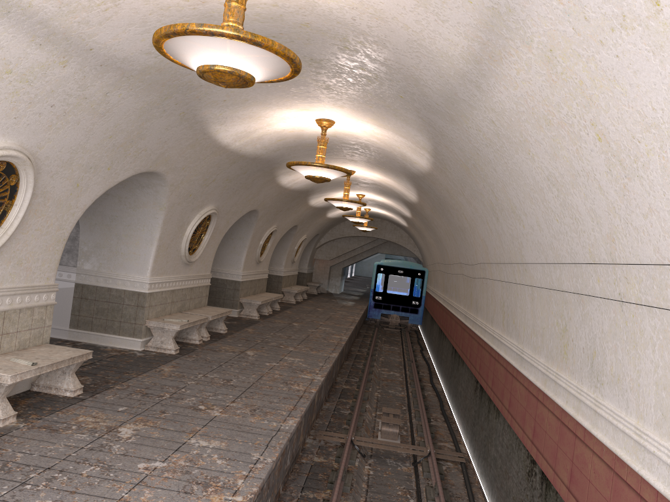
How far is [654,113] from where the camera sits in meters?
2.58

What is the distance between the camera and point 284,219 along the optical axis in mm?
17782

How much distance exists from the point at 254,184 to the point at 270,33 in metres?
6.94

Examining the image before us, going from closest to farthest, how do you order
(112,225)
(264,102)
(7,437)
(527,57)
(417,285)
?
(527,57) → (7,437) → (264,102) → (112,225) → (417,285)

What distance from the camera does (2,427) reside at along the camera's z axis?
5.43 m

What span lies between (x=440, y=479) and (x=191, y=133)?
5.77 metres

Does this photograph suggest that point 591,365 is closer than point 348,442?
Yes

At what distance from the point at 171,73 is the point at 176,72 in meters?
0.06

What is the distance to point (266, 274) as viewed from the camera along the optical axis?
61.6 ft

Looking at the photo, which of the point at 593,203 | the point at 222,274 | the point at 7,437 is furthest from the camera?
the point at 222,274

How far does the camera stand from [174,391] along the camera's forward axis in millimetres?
7468

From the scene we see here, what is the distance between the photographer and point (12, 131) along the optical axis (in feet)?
17.2

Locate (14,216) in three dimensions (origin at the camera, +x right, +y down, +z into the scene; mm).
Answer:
(-3227, -353, 5847)

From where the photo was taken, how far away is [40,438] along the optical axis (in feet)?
17.3

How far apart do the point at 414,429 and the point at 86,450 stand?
274 inches

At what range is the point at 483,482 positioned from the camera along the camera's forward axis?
27.4ft

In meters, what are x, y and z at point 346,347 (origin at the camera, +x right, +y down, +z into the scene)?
(0.28, 2.36, 14.19)

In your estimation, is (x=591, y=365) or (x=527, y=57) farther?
(x=591, y=365)

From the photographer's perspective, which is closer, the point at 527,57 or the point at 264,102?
the point at 527,57

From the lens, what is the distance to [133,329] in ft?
31.9

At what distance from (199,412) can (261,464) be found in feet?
5.25

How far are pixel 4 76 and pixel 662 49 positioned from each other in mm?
4660

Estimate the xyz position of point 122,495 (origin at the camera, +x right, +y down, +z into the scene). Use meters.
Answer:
(-1.61, 1.85, 4.38)
